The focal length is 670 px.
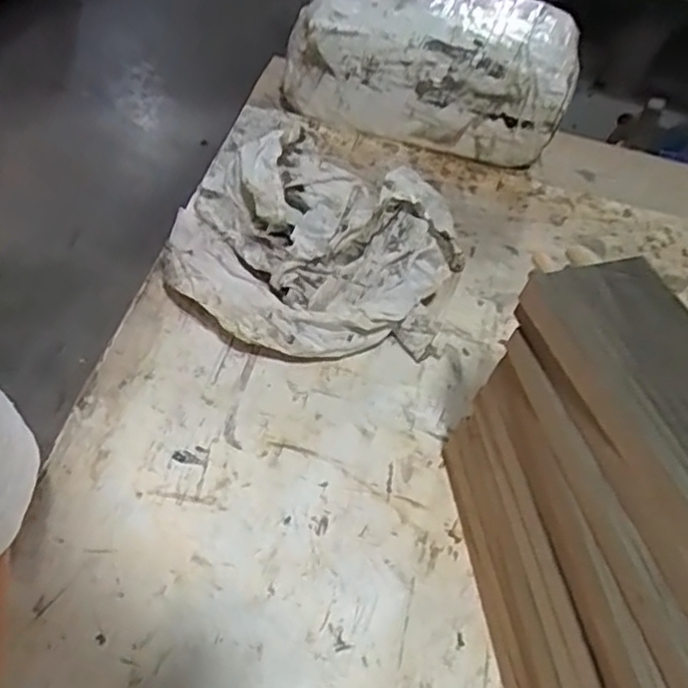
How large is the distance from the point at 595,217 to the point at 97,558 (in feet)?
1.670

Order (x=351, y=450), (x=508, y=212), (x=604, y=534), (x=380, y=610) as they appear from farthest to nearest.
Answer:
(x=508, y=212)
(x=351, y=450)
(x=380, y=610)
(x=604, y=534)

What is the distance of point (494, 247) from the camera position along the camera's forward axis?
600mm

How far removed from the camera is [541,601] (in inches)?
12.95

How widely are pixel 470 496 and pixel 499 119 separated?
368 millimetres

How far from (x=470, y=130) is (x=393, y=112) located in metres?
0.072

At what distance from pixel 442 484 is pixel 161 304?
0.243 m

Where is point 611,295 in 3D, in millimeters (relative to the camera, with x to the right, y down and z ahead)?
(119, -20, 320)

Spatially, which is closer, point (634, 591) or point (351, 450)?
point (634, 591)

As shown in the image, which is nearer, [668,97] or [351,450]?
[351,450]

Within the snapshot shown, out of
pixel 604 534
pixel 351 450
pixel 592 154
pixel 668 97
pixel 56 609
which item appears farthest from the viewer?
pixel 668 97

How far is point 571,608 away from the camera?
1.006 feet

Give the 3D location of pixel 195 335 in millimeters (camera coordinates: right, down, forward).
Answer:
(-110, -6, 489)

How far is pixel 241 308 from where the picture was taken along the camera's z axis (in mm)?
457

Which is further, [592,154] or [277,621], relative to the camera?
[592,154]

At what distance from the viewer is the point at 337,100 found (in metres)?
0.677

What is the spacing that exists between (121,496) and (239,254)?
0.628 ft

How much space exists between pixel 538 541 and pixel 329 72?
49.5 centimetres

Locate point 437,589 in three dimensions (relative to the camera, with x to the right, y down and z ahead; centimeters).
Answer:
(5.5, 14.6, 39.5)

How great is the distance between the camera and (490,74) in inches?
24.31

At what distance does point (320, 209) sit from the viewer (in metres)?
0.493

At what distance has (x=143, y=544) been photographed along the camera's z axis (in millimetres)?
376

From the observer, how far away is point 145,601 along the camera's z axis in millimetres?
356
